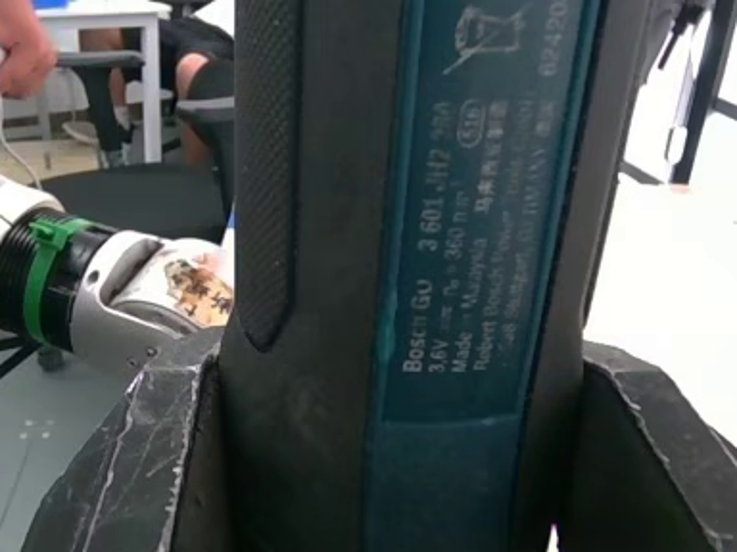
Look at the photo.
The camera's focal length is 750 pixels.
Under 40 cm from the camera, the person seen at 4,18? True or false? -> false
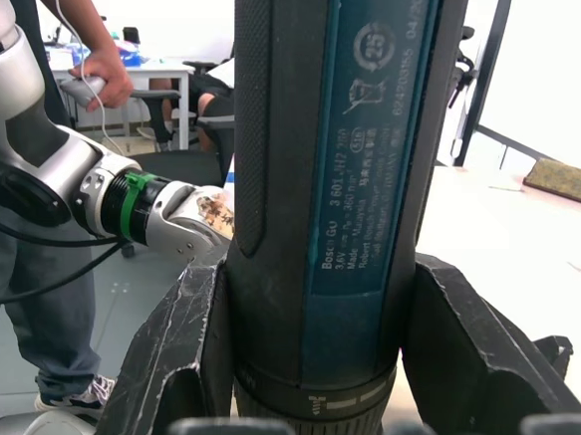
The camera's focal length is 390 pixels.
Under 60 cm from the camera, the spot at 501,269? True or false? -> true
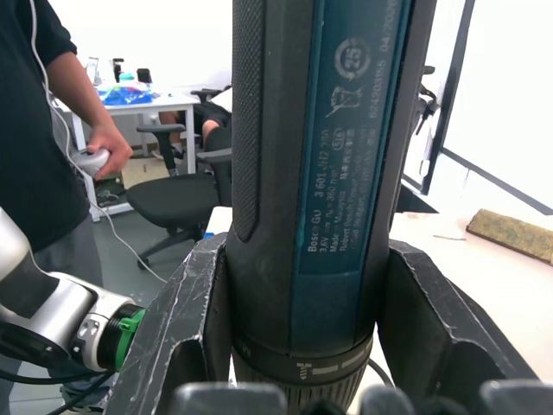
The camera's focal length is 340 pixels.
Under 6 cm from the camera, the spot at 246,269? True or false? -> false
